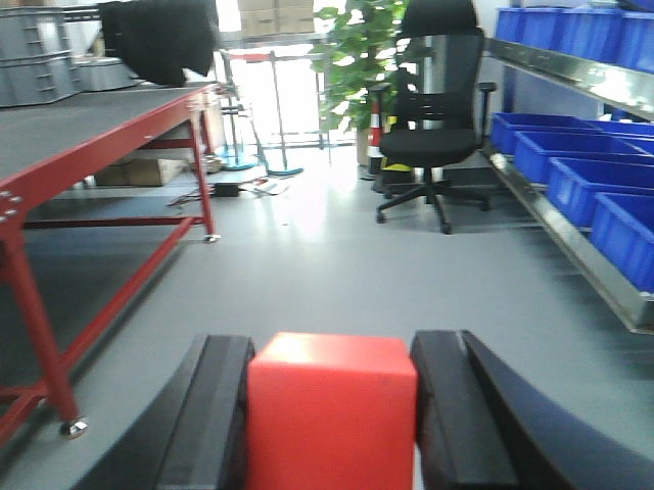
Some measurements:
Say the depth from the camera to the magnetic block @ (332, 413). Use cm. 9.2 cm
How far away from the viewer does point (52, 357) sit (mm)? 1416 mm
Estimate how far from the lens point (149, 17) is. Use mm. 2560 mm
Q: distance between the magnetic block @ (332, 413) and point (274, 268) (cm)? 229.1 cm
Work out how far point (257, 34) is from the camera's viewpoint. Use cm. 345.8 cm
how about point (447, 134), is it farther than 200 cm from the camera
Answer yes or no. Yes
